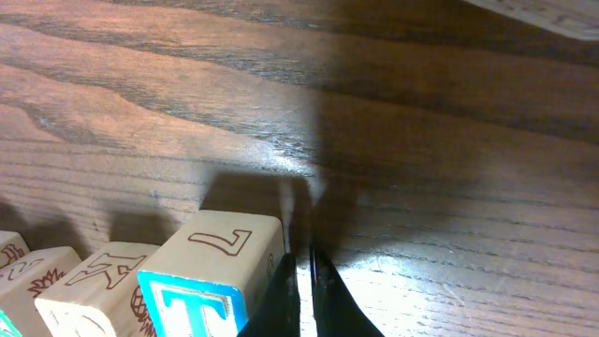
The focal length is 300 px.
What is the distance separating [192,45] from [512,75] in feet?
0.26

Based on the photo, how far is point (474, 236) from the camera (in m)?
0.08

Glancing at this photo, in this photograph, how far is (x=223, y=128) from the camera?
89mm

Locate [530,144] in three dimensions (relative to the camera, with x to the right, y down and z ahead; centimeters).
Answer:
(5.4, -0.5, 6.9)

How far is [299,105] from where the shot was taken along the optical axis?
8.0cm

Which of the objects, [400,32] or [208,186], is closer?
[400,32]

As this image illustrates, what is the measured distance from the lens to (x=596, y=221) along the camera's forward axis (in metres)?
0.07

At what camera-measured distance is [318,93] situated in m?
0.08

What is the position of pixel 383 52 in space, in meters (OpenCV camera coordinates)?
(0.020, -0.026, 0.070)

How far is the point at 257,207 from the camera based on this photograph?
0.10 meters

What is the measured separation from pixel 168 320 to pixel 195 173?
4.3 centimetres

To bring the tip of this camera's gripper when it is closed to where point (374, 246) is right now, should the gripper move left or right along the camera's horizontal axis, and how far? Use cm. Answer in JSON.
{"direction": "right", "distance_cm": 2.4}

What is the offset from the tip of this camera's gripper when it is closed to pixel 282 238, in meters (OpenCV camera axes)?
(-0.004, -0.012, 0.002)

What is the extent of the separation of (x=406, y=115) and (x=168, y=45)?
0.07 metres

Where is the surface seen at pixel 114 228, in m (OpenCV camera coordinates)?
(-0.072, 0.025, 0.120)

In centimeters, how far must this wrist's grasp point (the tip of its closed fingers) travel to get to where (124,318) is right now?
5.6

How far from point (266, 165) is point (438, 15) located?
5.7 centimetres

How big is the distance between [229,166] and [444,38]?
0.07 m

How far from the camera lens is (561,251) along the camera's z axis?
0.08 meters

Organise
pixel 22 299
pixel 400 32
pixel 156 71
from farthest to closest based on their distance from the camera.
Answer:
pixel 22 299 → pixel 156 71 → pixel 400 32

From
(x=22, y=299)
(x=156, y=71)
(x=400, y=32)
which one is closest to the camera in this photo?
(x=400, y=32)

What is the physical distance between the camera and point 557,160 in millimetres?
69

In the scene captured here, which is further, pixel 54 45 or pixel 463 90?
pixel 54 45

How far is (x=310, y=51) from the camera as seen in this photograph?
0.243 ft

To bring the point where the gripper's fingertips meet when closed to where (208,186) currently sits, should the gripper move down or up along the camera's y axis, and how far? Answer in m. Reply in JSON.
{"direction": "up", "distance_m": 0.028}

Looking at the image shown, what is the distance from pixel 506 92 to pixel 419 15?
0.03 metres
